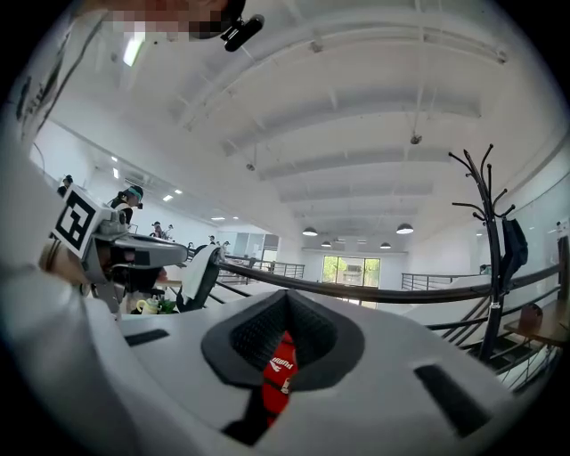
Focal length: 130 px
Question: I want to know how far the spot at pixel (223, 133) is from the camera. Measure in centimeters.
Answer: Close to 259.7 cm.

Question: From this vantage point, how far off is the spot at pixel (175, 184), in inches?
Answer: Maybe 94.4 in.

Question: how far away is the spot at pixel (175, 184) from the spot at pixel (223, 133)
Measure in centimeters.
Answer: It comes to 159.5 cm.

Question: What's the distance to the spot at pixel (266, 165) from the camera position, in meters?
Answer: 3.820 m or so.

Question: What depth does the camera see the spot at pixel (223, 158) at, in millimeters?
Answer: It's about 3217 mm away.

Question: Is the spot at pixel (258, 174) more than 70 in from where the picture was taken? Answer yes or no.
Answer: yes

